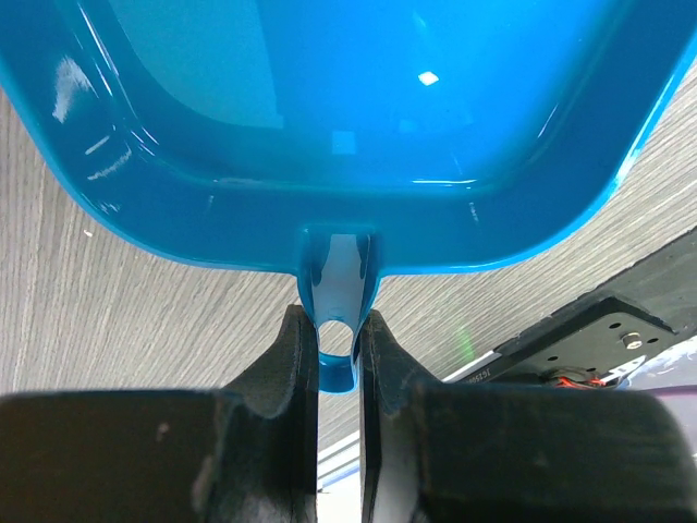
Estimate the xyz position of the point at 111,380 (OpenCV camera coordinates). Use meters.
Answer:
(-0.135, 0.066, 0.240)

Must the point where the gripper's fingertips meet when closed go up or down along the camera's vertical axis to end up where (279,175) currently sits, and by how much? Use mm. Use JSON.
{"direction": "up", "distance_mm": 42}

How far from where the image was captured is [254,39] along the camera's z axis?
94 millimetres

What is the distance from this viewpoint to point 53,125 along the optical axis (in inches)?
3.30

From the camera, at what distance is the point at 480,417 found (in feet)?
0.11

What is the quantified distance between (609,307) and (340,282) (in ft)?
0.58

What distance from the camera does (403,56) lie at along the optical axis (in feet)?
0.32

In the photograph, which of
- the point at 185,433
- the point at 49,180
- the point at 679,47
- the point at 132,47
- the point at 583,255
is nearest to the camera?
the point at 185,433

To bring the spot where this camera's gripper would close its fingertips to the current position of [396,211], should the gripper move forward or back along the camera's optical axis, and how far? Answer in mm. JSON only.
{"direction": "back", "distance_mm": 38}

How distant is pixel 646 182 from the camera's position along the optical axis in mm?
159

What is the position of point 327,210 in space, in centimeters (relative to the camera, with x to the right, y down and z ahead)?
(-0.6, -1.4, 11.2)

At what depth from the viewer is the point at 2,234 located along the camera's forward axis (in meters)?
0.15

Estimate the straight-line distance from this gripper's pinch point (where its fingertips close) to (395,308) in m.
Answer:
0.07

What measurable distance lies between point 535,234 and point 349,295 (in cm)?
5.3

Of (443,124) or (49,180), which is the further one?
(49,180)

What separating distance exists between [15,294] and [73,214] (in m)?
0.06

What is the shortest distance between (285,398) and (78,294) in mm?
148

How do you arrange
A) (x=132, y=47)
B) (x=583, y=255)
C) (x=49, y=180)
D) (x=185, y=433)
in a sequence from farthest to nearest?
(x=583, y=255) → (x=49, y=180) → (x=132, y=47) → (x=185, y=433)

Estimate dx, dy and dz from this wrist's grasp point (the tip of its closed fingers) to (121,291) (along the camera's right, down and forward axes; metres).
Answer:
(-0.093, -0.007, 0.030)

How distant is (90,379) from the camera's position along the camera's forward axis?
236mm

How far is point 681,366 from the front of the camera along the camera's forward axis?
28.9 cm

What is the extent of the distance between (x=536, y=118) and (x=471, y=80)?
1.9cm

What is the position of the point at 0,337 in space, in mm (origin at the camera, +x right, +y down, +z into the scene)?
(-162, 34, 196)

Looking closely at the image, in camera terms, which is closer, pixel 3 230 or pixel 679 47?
pixel 679 47

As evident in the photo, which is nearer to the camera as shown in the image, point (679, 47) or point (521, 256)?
point (679, 47)

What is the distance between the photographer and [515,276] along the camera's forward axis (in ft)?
0.65
